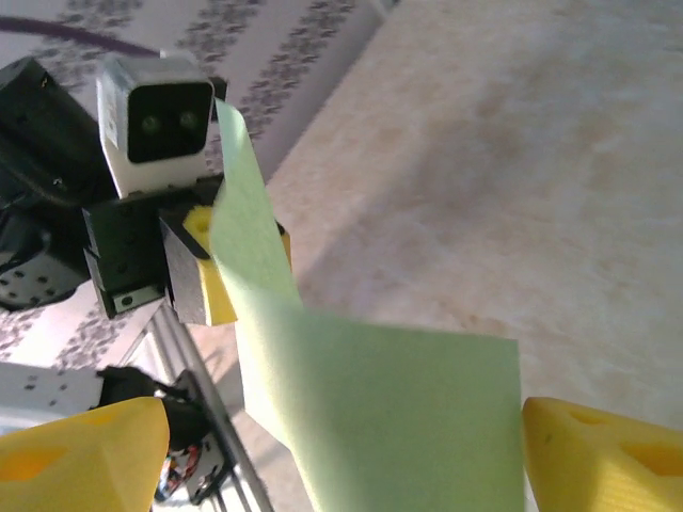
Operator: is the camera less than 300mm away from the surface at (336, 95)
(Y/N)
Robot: N
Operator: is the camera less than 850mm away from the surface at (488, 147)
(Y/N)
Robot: Y
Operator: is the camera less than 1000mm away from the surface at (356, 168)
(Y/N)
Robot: Y
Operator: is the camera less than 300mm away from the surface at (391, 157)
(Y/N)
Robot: N
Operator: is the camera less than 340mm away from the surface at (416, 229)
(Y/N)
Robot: N
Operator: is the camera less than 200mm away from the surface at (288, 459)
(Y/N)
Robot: N
